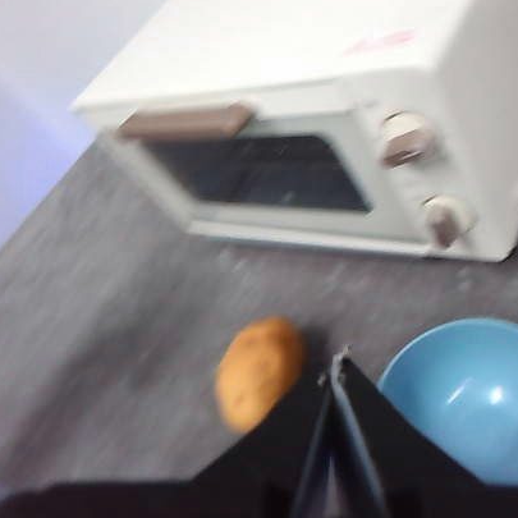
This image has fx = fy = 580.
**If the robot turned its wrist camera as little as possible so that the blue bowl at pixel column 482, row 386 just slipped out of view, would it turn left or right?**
left

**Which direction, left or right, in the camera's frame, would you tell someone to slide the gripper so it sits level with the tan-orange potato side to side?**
left

